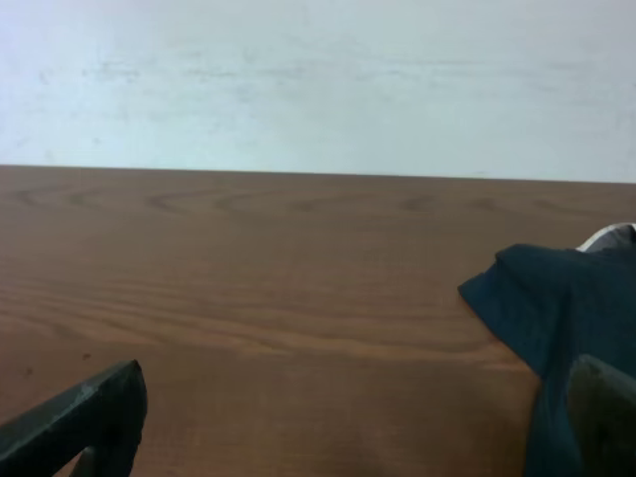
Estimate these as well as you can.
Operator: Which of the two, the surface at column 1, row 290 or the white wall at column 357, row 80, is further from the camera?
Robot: Looks like the white wall at column 357, row 80.
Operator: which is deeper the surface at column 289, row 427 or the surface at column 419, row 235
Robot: The surface at column 419, row 235 is the farther one.
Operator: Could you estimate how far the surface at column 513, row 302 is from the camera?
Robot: 12.8in from the camera.
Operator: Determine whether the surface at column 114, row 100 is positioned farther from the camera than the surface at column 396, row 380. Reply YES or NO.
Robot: YES.
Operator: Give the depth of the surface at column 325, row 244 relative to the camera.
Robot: 18.1in from the camera.
